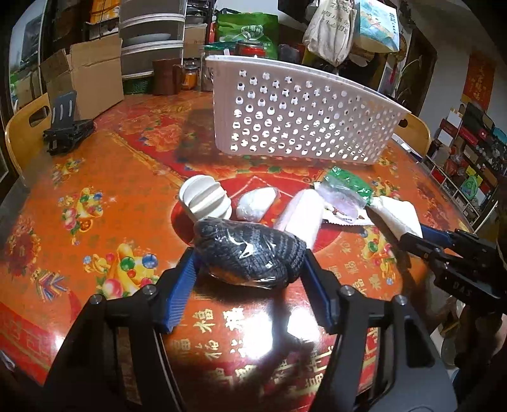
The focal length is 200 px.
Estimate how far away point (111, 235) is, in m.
0.144
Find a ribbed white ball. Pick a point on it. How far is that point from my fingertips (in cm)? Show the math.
Where the fingertips would meet: pixel (248, 250), depth: about 13.1 cm
Ribbed white ball: pixel (204, 197), depth: about 13.3 cm
Forward = object depth - fingertip depth = 13.3 - 13.1 = 0.2 cm
Right of the fingertips: about -3.0 cm
Down from the fingertips: about -3.6 cm
Total distance = sqrt(forward^2 + right^2 + down^2) = sqrt(0.2^2 + (-3.0)^2 + (-3.6)^2) = 4.7 cm
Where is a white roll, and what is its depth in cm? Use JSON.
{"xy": [304, 215], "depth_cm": 14.9}
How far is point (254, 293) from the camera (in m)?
0.131
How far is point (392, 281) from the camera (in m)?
0.141
